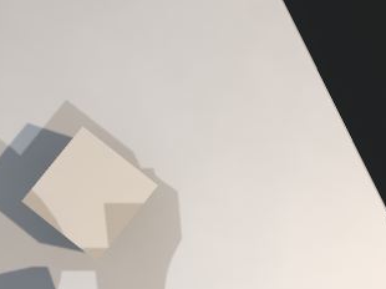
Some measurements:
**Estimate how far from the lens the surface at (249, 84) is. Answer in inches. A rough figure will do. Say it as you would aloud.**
Eleven inches.

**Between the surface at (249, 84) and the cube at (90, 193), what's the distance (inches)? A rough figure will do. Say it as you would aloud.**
Five inches.

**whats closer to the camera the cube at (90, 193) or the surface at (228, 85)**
The cube at (90, 193).

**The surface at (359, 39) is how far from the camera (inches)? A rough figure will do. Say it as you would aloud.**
Thirty-two inches.

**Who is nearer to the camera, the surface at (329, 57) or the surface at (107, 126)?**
The surface at (107, 126).

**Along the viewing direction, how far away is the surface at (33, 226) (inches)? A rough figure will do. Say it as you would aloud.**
Ten inches.

